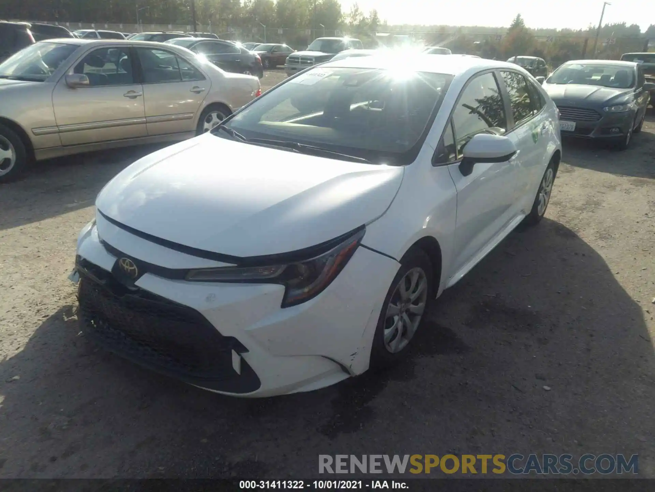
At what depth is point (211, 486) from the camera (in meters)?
2.22

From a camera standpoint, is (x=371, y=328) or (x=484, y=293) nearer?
(x=371, y=328)

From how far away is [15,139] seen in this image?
19.4 feet

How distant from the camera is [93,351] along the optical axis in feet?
9.91

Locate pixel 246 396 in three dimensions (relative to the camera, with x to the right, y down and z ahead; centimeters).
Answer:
(-37, 69, 235)

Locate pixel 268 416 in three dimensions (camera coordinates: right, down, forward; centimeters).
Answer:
(-30, 88, 263)

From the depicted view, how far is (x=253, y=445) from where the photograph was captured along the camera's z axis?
2443 mm

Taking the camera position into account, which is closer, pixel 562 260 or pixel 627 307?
pixel 627 307

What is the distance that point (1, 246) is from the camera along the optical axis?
4.36 meters

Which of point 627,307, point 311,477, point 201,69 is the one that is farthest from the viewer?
point 201,69

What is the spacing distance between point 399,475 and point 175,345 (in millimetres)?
1191

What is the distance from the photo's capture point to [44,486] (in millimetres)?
2176

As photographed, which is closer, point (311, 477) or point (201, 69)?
point (311, 477)

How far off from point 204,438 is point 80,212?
141 inches

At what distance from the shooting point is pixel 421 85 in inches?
137

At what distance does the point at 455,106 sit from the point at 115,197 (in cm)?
218

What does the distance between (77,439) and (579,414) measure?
2.58 meters

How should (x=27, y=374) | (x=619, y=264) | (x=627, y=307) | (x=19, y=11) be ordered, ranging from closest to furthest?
(x=27, y=374) < (x=627, y=307) < (x=619, y=264) < (x=19, y=11)

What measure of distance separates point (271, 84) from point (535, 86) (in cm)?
1644

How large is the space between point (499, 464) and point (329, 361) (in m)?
0.96

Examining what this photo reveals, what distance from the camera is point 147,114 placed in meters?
6.96

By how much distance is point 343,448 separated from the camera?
2.46 m

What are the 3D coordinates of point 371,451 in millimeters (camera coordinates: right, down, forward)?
(211, 985, 2445)
